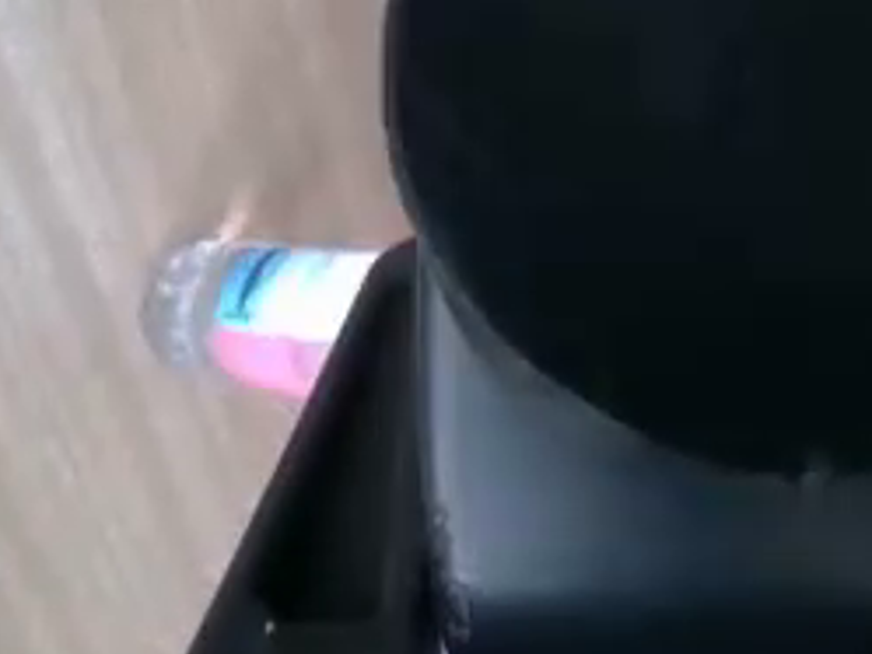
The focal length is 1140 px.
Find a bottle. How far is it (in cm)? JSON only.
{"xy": [253, 299], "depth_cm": 40.2}
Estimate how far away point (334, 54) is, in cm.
53.4
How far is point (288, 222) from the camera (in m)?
0.516
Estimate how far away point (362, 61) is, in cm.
54.9
